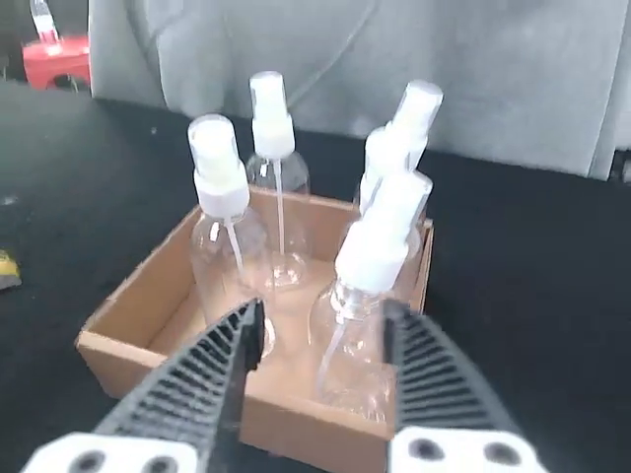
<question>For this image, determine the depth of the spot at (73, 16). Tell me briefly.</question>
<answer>Roughly 1448 millimetres from the viewpoint.</answer>
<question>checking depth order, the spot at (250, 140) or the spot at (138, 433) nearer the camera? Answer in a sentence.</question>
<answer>The spot at (138, 433) is the nearer one.</answer>
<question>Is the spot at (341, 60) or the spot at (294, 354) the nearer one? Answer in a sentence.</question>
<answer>The spot at (294, 354) is nearer.</answer>
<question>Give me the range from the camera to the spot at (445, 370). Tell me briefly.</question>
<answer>Roughly 96 millimetres.</answer>
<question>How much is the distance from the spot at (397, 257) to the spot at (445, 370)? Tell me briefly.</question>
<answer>~69 millimetres</answer>
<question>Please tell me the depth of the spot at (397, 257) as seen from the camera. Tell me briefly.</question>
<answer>Estimated at 162 millimetres.</answer>
